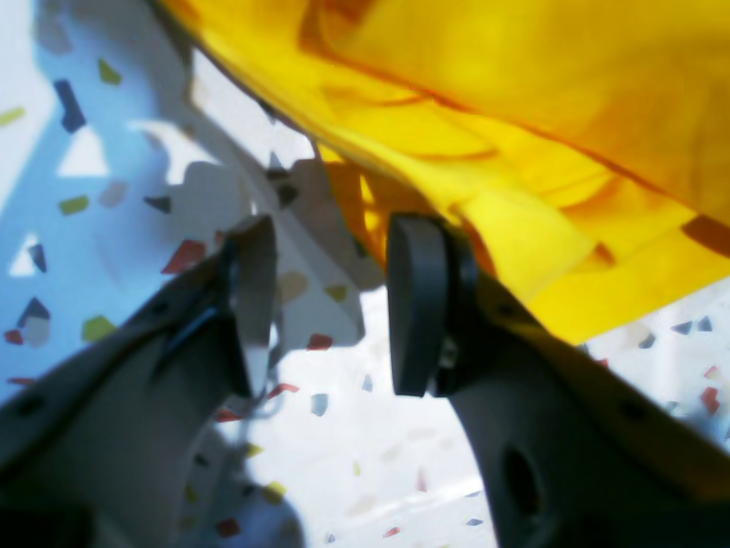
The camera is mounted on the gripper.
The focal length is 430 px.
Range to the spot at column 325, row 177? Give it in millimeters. 144 mm
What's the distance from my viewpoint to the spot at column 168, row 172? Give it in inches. 5.3 in
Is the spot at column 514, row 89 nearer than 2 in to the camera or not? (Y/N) N
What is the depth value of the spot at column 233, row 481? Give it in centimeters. 16.8 cm
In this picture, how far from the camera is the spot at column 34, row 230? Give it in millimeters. 131 mm
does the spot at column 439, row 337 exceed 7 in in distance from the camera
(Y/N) N
